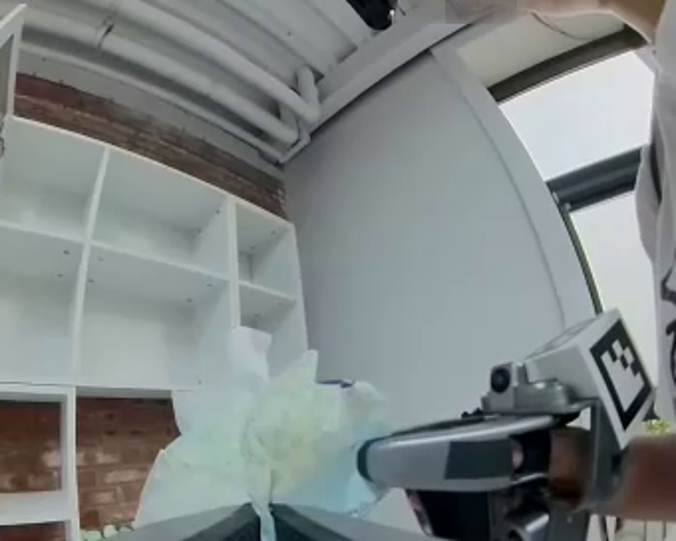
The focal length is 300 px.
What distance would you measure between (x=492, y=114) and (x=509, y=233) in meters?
0.520

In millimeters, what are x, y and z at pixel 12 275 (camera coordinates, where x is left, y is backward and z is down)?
(829, -516, -52)

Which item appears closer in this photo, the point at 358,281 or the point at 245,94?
the point at 358,281

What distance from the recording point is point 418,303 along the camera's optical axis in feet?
3.773

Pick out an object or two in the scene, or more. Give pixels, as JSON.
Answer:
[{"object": "pack", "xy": [259, 436]}]

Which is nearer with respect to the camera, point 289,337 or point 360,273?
point 289,337

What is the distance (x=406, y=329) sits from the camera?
1143mm

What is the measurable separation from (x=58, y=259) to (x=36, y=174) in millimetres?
350

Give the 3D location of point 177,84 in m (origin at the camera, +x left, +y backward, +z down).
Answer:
(0.667, -1.229, -0.905)

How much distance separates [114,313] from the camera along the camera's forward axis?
2.364 feet

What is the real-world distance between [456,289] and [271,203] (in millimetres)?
1098

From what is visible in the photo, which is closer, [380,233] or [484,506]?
[484,506]

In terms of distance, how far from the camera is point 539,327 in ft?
2.912

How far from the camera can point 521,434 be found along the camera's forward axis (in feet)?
0.451

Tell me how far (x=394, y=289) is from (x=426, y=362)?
1.036 ft

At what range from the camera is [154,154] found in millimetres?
1190

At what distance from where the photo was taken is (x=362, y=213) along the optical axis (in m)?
1.444

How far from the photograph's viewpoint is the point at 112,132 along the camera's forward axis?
3.473 feet
